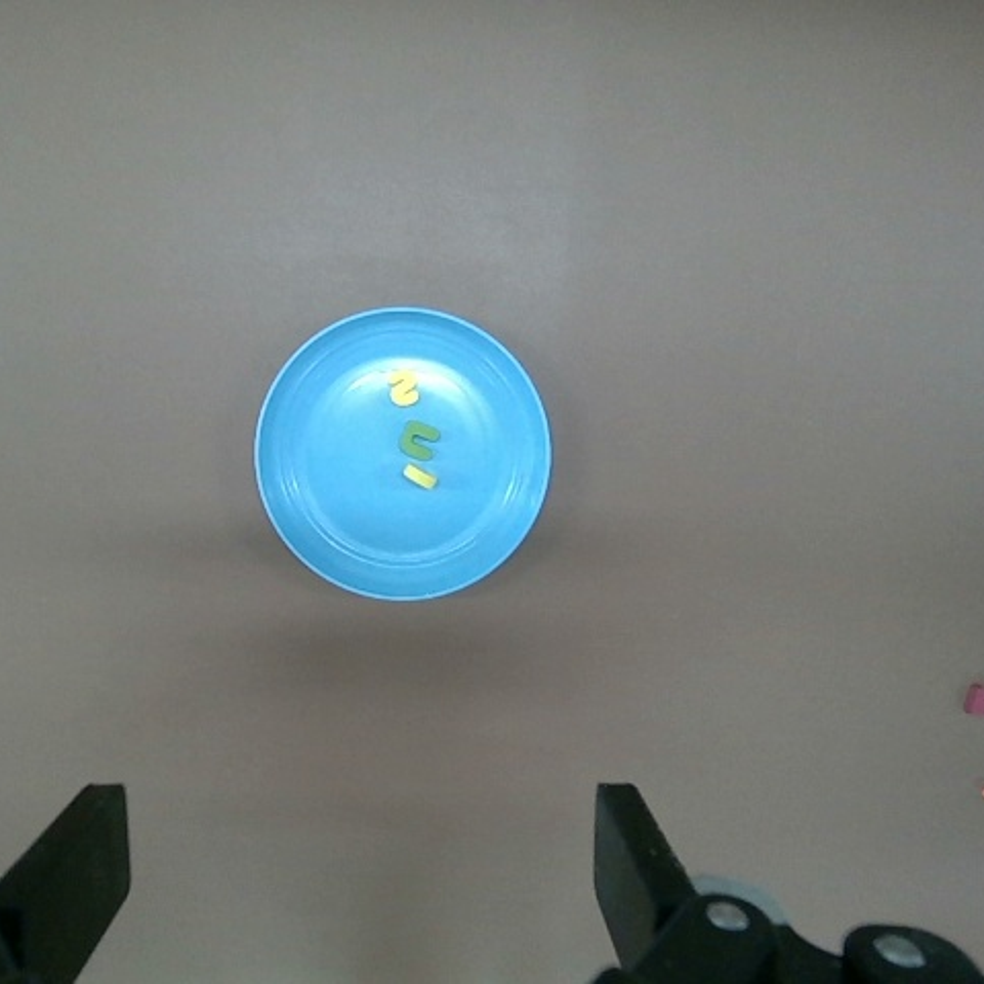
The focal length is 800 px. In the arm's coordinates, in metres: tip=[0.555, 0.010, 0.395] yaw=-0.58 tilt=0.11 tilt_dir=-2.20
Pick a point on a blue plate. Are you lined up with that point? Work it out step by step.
Blue plate: pixel (400, 452)
Where the gripper would land: (402, 480)
Offset right in the image ≈ -0.001 m
Offset up in the image ≈ 0.020 m
Image right, in the arm's axes = (cos(yaw), sin(yaw)) = (cos(-0.58), sin(-0.58)) = (0.836, -0.548)
Image up, in the arm's axes = (-sin(yaw), cos(yaw)) = (0.548, 0.836)
Move = offset right × image right + offset up × image up = -0.001 × (0.836, -0.548) + 0.020 × (0.548, 0.836) = (0.010, 0.017) m
Target = tip + move = (0.555, 0.010) + (0.010, 0.017) = (0.565, 0.027) m
Length of the move = √(0.010² + 0.017²) = 0.01972 m
Lined up (within 0.02 m)? 0.01972 < 0.02, so yes
